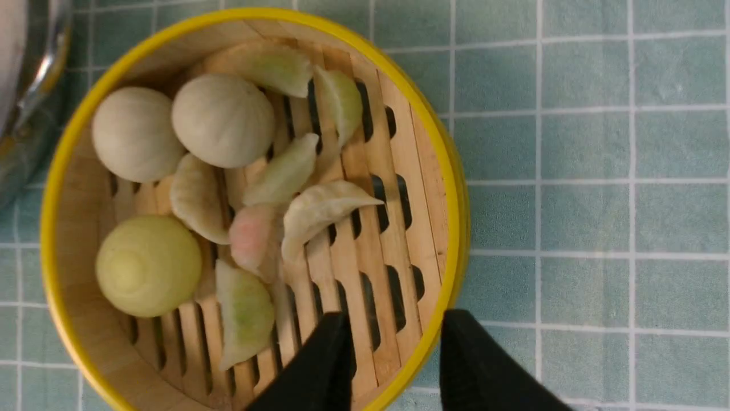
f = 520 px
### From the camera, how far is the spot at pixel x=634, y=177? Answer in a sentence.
Measured from the camera, the spot at pixel x=634, y=177 is 10.7 inches away.

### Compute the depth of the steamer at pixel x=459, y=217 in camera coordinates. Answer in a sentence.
The distance between the camera and the steamer at pixel x=459, y=217 comes out to 9.0 inches.

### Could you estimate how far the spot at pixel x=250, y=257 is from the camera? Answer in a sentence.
The distance between the camera and the spot at pixel x=250, y=257 comes out to 10.5 inches.

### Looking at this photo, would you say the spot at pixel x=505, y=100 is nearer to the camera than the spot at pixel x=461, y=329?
nope

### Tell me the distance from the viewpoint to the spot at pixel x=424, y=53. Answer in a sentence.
The range from the camera to the spot at pixel x=424, y=53 is 11.6 inches.

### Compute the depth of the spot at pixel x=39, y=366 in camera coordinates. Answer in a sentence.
From where the picture was taken, the spot at pixel x=39, y=366 is about 13.3 inches away.

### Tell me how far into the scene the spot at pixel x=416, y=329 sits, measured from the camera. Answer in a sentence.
Seen from the camera, the spot at pixel x=416, y=329 lies at a depth of 10.4 inches.

